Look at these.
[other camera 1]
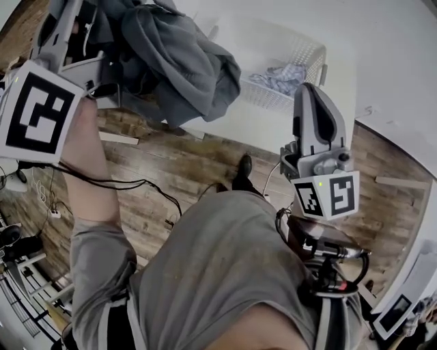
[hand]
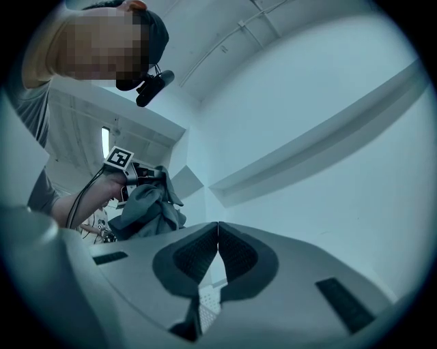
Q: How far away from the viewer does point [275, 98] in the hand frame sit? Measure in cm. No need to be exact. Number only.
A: 53
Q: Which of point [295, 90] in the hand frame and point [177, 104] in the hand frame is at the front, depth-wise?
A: point [295, 90] in the hand frame
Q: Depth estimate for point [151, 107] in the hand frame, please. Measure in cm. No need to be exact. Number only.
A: 79
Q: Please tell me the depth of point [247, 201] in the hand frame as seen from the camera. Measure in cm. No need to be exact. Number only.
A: 65
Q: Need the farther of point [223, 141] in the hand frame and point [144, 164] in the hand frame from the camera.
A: point [144, 164] in the hand frame
